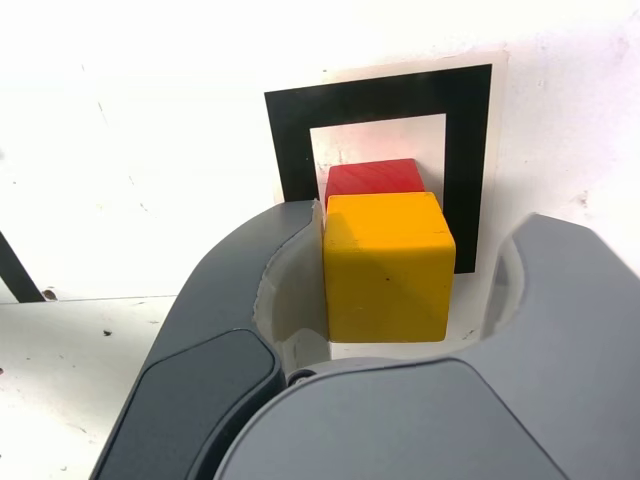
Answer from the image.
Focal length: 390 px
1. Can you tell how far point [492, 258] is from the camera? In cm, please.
21.0 centimetres
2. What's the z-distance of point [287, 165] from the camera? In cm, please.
19.1 centimetres
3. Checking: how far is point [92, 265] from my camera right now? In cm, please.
23.3 centimetres
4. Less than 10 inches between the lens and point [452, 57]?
yep
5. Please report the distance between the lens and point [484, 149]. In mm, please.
180 millimetres
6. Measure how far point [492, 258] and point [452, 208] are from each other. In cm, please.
3.9 centimetres
